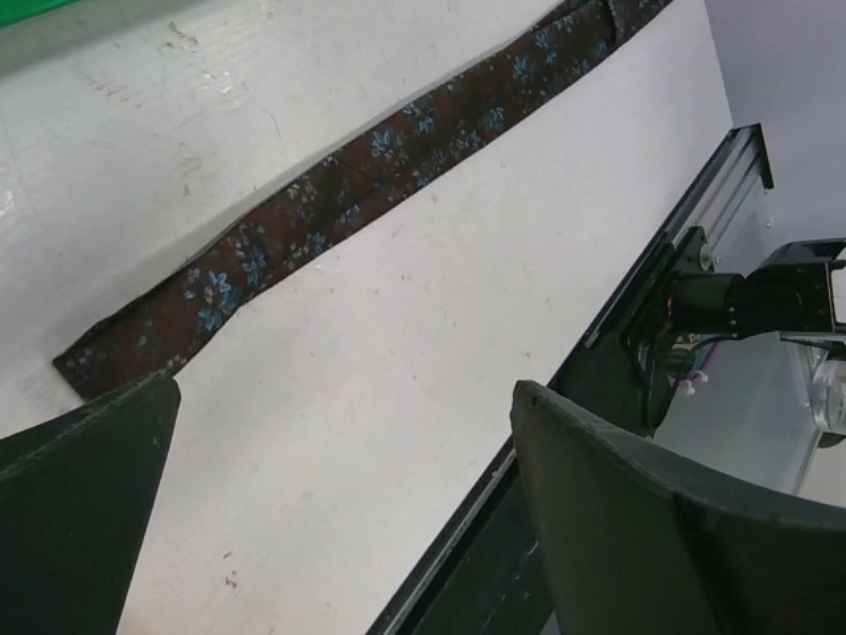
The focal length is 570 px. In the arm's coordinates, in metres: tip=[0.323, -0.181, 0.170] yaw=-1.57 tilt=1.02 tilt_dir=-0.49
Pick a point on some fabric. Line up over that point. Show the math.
Fabric: at (147, 340)
Spot straight below the gripper: (166, 352)
Gap right in the picture ≈ -0.008 m
Gap up in the picture ≈ 0.006 m
Picture right, in the arm's axes = (cos(yaw), sin(yaw)) = (cos(-1.57), sin(-1.57)) = (0.001, -1.000)
Picture up, in the arm's axes = (-sin(yaw), cos(yaw)) = (1.000, 0.001)
Move = gap right * picture right + gap up * picture up = -0.008 * (0.001, -1.000) + 0.006 * (1.000, 0.001) = (0.006, 0.008) m
Goal = tip + move = (0.323, -0.181) + (0.006, 0.008) = (0.329, -0.173) m
Distance to move = sqrt(0.006^2 + 0.008^2) = 0.010 m
Lined up already (within 0.02 m)? 0.010 < 0.02, so yes
